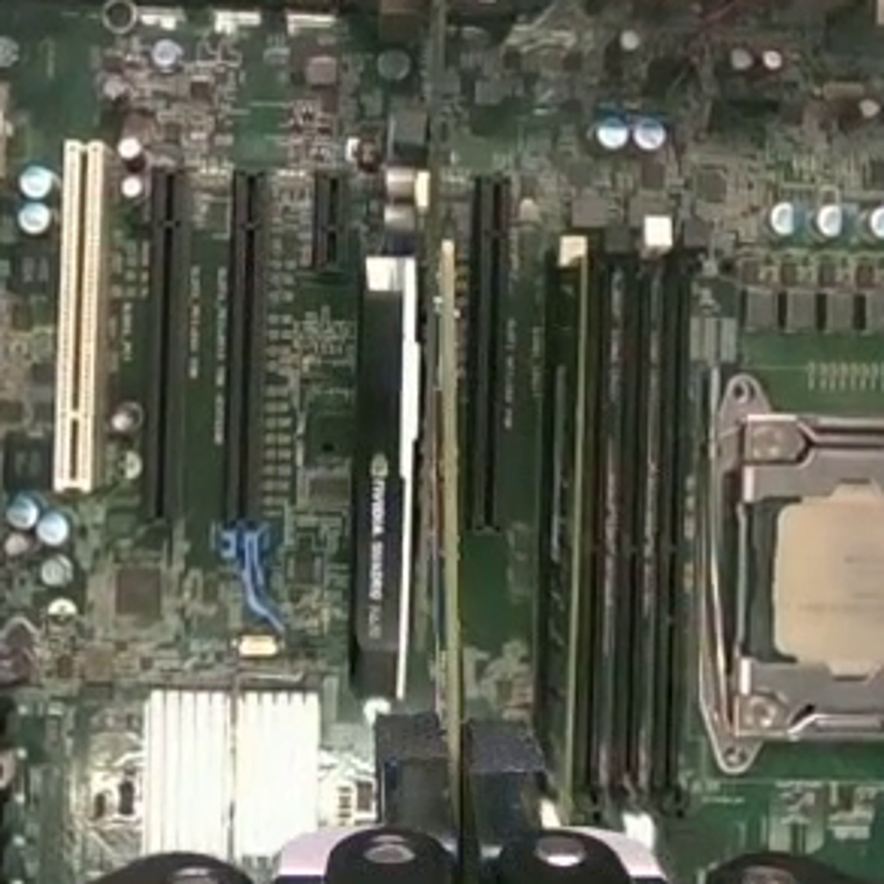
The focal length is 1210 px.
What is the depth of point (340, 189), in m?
0.303
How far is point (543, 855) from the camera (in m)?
0.118
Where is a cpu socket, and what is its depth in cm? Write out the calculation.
Position in the image: (846, 543)
Opposite edges: (847, 739), (854, 415)
Size in pixels = sqrt((854 - 847)**2 + (739 - 415)**2) = 324 px
Actual size ~ 8.3 cm
Depth = focal length * actual size / size in pixels = 1210 * 8.3 / 324 = 31.0 cm
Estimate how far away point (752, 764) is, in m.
0.309
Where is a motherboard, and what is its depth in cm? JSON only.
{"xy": [637, 376], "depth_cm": 30.8}
